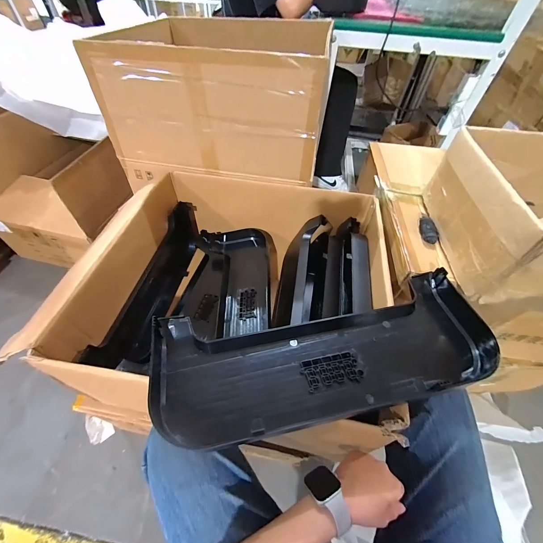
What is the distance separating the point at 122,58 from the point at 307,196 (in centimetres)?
52.2

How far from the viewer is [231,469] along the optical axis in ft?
1.215

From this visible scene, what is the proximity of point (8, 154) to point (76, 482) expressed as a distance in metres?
1.253

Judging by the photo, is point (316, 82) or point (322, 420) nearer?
point (322, 420)

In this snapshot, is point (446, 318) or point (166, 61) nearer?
point (446, 318)

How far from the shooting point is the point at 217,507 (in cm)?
33.5

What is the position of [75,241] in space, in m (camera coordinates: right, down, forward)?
(-0.743, -0.112, 0.975)

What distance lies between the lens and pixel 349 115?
4.140ft

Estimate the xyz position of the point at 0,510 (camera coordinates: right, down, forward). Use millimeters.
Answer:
(-699, 616, 659)

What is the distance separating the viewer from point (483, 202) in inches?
17.40

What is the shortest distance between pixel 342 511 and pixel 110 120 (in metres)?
0.906

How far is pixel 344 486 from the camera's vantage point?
13.67 inches

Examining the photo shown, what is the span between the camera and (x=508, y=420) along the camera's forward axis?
0.791 meters

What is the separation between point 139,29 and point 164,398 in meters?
1.147

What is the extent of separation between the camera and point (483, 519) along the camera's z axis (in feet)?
1.207

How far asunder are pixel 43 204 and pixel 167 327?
110.6 cm

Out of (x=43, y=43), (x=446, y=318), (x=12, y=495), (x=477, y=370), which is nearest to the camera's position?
(x=477, y=370)

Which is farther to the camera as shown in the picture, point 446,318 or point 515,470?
point 515,470

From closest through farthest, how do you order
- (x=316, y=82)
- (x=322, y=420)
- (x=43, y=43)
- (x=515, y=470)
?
(x=322, y=420) < (x=316, y=82) < (x=515, y=470) < (x=43, y=43)

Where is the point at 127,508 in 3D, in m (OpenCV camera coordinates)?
(-0.383, 0.626, 0.686)

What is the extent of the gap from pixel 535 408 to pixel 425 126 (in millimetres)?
1700

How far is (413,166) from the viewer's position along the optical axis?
0.743 metres

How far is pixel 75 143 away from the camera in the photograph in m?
1.347
